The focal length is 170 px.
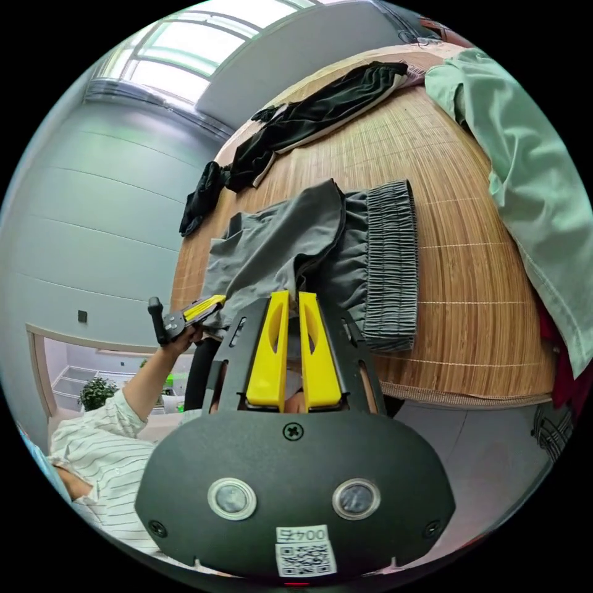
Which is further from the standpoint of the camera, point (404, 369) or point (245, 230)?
point (245, 230)

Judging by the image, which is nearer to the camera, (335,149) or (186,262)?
(335,149)

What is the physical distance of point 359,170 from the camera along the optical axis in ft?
0.841

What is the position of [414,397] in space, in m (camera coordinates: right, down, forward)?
(0.142, 0.115, 0.156)

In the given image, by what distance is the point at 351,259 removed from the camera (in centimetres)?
20.5

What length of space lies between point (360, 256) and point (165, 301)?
1.925 m

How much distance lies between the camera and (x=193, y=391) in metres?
0.482

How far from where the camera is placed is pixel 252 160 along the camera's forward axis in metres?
0.473

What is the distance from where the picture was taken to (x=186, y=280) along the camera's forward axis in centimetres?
86.1

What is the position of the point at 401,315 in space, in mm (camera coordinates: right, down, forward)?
(108, 15, 156)

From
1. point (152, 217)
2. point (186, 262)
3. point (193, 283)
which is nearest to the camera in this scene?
point (193, 283)

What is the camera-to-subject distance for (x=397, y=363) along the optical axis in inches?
7.11

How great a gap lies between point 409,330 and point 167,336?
509 millimetres

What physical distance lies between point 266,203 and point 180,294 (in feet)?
2.657

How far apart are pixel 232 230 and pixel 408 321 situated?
0.490m

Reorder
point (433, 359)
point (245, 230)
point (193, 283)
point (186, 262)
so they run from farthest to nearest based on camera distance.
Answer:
point (186, 262), point (193, 283), point (245, 230), point (433, 359)

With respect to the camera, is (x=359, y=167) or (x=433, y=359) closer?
(x=433, y=359)

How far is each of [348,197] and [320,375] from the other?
0.838 ft

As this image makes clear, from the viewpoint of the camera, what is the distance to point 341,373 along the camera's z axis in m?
0.068

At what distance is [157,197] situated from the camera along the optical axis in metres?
1.298

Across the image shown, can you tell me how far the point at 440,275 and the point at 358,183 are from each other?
21.2 centimetres

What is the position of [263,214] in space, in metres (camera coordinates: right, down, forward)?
(-0.079, -0.212, 0.390)

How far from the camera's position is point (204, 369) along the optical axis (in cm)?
51.7
